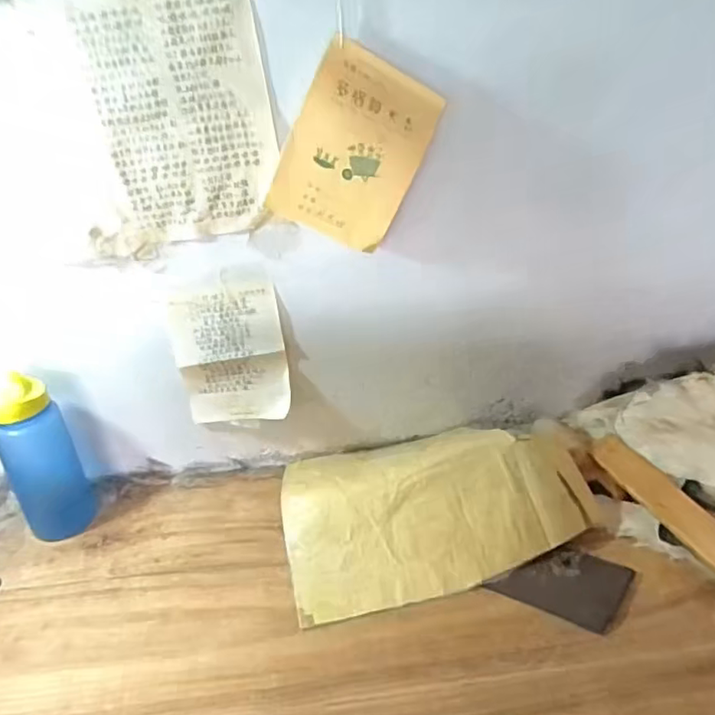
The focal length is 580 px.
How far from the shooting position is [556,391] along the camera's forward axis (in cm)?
83.4

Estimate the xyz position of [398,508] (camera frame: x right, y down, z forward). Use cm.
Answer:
(5.0, 18.5, 71.1)

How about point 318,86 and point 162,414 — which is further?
point 162,414

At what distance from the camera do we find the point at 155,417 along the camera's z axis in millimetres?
827

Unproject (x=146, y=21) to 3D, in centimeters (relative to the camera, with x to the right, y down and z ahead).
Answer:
(-19.8, -31.6, 54.5)

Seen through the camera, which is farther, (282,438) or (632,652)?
(282,438)

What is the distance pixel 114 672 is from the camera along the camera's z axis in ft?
1.955

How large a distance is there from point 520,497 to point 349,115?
47.2 centimetres

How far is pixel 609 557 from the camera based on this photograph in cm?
66.7

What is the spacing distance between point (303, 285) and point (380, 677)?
17.14 inches

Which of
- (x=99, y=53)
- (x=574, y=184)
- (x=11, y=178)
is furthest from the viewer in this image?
(x=574, y=184)

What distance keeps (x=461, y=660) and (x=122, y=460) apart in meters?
0.532

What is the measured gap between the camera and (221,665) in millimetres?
597

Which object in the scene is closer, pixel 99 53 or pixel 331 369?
pixel 99 53

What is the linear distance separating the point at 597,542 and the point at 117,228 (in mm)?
661

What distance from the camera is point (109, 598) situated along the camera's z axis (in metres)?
0.674

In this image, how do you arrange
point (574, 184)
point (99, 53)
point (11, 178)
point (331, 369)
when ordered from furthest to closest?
point (331, 369) > point (574, 184) > point (11, 178) > point (99, 53)

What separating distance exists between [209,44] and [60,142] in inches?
7.11

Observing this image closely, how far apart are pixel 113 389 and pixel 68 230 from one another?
24.1 cm

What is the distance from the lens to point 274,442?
32.47 inches

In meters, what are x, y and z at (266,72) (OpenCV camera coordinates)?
(-0.091, -0.285, 0.581)

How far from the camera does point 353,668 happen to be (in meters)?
0.591

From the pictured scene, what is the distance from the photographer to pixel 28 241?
0.659m
